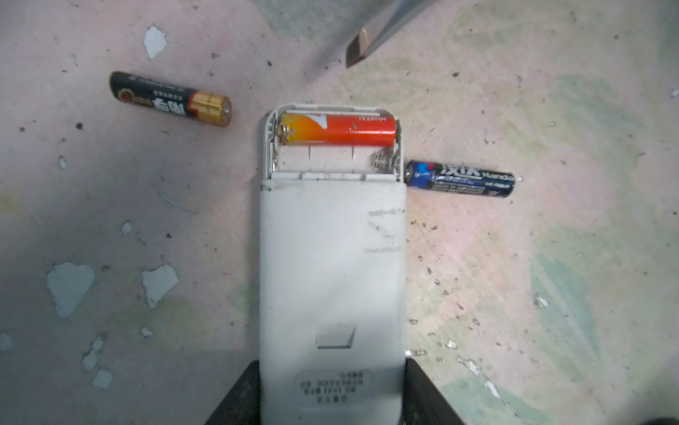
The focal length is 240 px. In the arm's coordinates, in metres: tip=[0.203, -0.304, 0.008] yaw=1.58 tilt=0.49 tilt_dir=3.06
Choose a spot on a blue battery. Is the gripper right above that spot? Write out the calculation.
Blue battery: pixel (432, 176)
Spot straight below the gripper: (328, 370)
Error right in the picture ~ 0.042 m
Error up in the picture ~ 0.071 m
Picture right, in the arm's axes = (cos(yaw), sin(yaw)) = (cos(1.58), sin(1.58)) = (-0.009, 1.000)
Picture up, in the arm's axes = (-sin(yaw), cos(yaw)) = (-1.000, -0.009)
Move = error right * picture right + error up * picture up = 0.042 * (-0.009, 1.000) + 0.071 * (-1.000, -0.009) = (-0.071, 0.041) m
New position = tip + move = (0.203, -0.304) + (-0.071, 0.041) = (0.132, -0.263) m
Distance to move = sqrt((-0.071)**2 + 0.041**2) = 0.082 m
Lined up (within 0.02 m)? 0.082 >= 0.02, so no
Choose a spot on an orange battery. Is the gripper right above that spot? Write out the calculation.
Orange battery: pixel (302, 129)
Spot straight below the gripper: (328, 370)
Error right in the picture ~ -0.010 m
Error up in the picture ~ 0.089 m
Picture right, in the arm's axes = (cos(yaw), sin(yaw)) = (cos(1.58), sin(1.58)) = (-0.009, 1.000)
Picture up, in the arm's axes = (-sin(yaw), cos(yaw)) = (-1.000, -0.009)
Move = error right * picture right + error up * picture up = -0.010 * (-0.009, 1.000) + 0.089 * (-1.000, -0.009) = (-0.089, -0.011) m
New position = tip + move = (0.203, -0.304) + (-0.089, -0.011) = (0.114, -0.315) m
Distance to move = sqrt((-0.089)**2 + (-0.011)**2) = 0.090 m
Lined up (within 0.02 m)? 0.090 >= 0.02, so no
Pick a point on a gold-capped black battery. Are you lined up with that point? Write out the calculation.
Gold-capped black battery: pixel (206, 107)
Spot straight below the gripper: (328, 370)
Error right in the picture ~ -0.047 m
Error up in the picture ~ 0.095 m
Picture right, in the arm's axes = (cos(yaw), sin(yaw)) = (cos(1.58), sin(1.58)) = (-0.009, 1.000)
Picture up, in the arm's axes = (-sin(yaw), cos(yaw)) = (-1.000, -0.009)
Move = error right * picture right + error up * picture up = -0.047 * (-0.009, 1.000) + 0.095 * (-1.000, -0.009) = (-0.095, -0.048) m
New position = tip + move = (0.203, -0.304) + (-0.095, -0.048) = (0.108, -0.352) m
Distance to move = sqrt((-0.095)**2 + (-0.048)**2) = 0.106 m
Lined up (within 0.02 m)? 0.106 >= 0.02, so no
